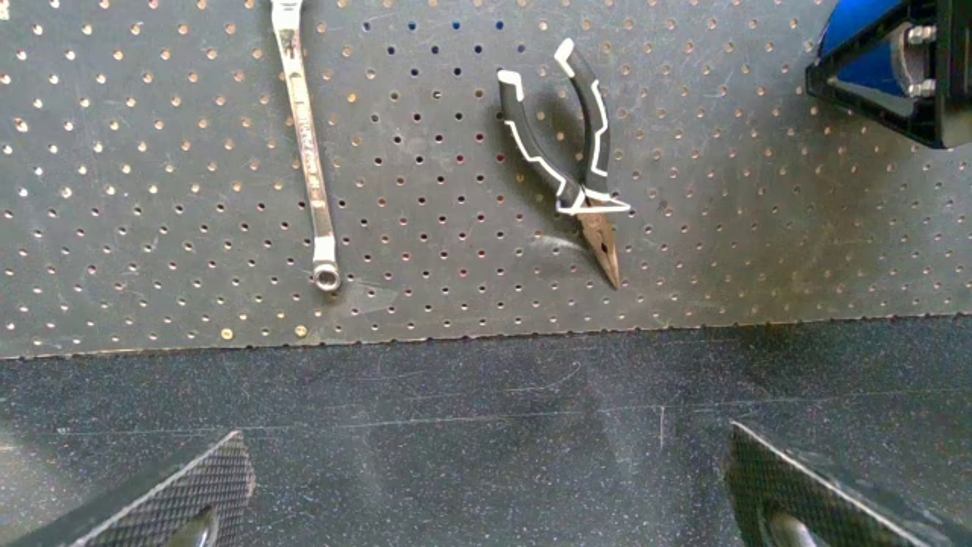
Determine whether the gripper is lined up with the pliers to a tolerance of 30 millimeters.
No.
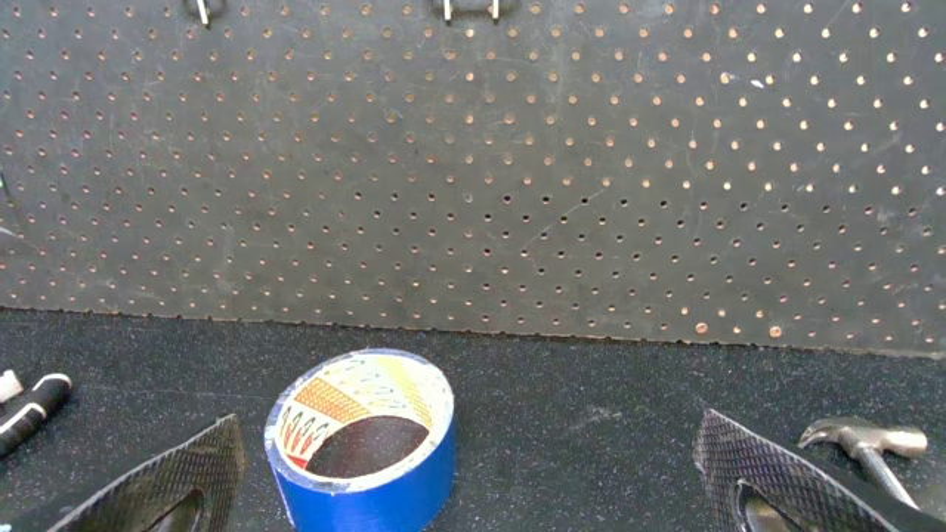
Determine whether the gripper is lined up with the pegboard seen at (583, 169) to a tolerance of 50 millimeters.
No.
